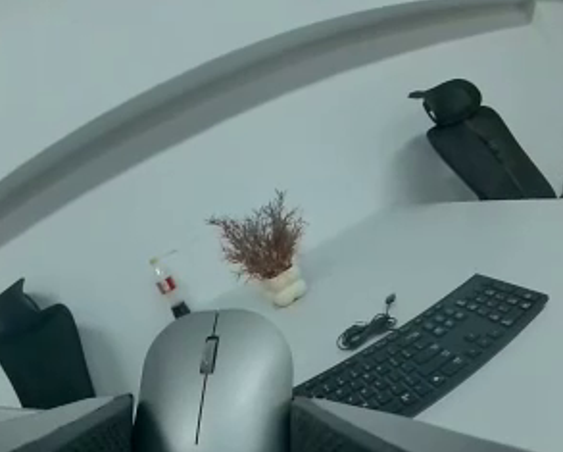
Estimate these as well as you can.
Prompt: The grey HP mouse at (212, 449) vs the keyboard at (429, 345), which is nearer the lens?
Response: The grey HP mouse, I think.

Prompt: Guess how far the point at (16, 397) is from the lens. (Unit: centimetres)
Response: The point at (16, 397) sits about 76.9 centimetres away.

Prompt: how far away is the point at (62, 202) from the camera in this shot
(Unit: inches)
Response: Close to 33.8 inches.

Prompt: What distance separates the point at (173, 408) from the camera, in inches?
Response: The point at (173, 408) sits about 3.2 inches away.

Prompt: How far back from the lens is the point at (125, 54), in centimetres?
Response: Depth: 78.3 centimetres.

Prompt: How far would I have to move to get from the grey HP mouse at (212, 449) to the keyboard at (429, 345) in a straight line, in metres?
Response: Straight line: 0.348 metres.

